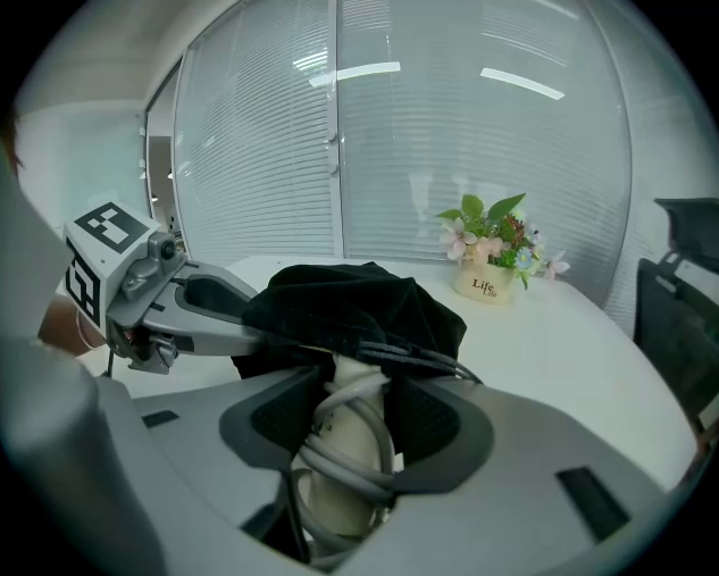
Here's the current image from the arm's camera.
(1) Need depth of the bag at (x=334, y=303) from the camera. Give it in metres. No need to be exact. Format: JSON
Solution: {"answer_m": 0.09}
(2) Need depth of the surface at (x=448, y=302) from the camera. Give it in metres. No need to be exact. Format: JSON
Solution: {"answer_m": 0.31}
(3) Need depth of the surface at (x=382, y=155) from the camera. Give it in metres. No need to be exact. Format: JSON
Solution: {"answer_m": 0.40}
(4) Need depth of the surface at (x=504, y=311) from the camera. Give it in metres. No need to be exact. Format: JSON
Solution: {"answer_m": 0.27}
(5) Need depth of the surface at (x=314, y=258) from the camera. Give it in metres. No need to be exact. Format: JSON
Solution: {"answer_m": 0.57}
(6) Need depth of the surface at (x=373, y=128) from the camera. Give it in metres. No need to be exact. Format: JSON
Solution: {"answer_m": 0.37}
